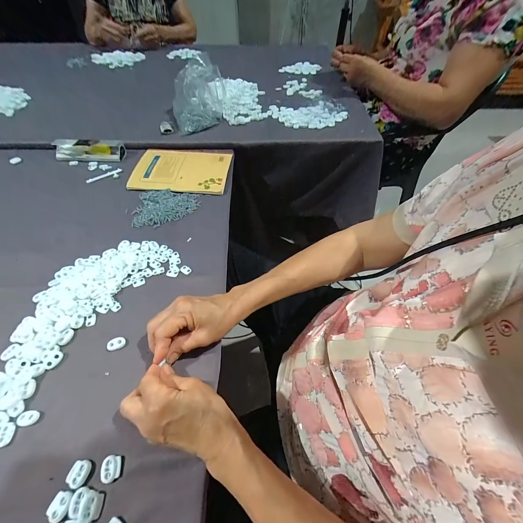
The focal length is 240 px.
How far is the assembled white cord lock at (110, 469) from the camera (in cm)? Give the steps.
Edge pixels: (111, 454), (111, 483)
True size ~ 3.0 cm
Size in the image = 483 - 454 = 29 px
Depth = focal length * true size / size in the image = 240 * 3.0 / 29 = 24.8 cm
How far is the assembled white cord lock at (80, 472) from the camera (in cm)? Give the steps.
Edge pixels: (87, 459), (71, 489)
True size ~ 3.4 cm
Size in the image = sqrt((87 - 71)**2 + (489 - 459)**2) = 34 px
Depth = focal length * true size / size in the image = 240 * 3.4 / 34 = 24.0 cm
